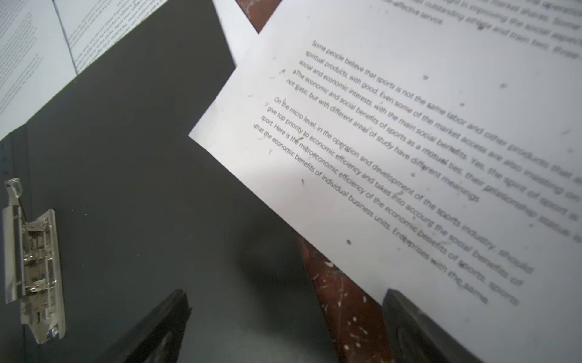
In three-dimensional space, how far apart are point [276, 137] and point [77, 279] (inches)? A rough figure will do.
roughly 8 in
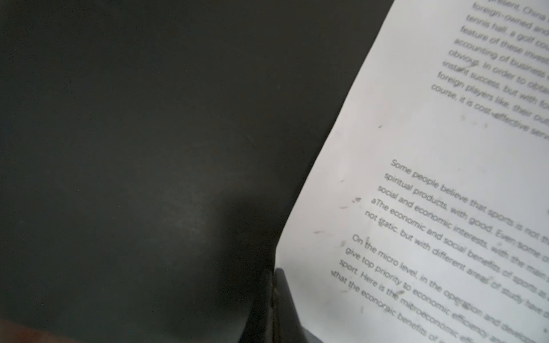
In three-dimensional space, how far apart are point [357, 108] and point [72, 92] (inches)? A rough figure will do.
roughly 5 in
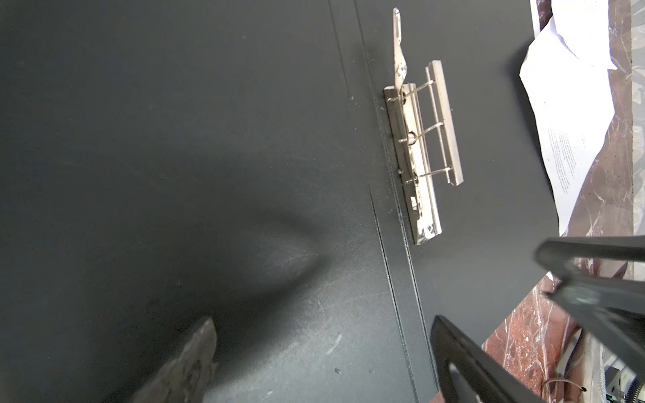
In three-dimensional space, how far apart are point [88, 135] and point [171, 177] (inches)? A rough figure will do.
roughly 1 in
